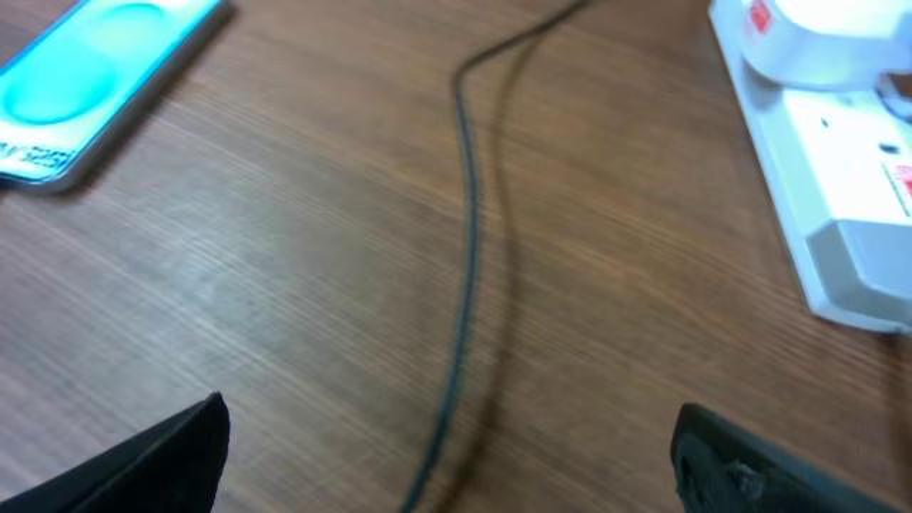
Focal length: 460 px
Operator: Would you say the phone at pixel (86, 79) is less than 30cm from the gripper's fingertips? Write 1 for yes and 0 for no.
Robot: 1
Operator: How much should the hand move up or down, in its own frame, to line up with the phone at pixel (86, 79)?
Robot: 5.8cm up
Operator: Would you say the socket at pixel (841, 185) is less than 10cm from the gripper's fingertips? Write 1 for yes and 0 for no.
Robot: 0
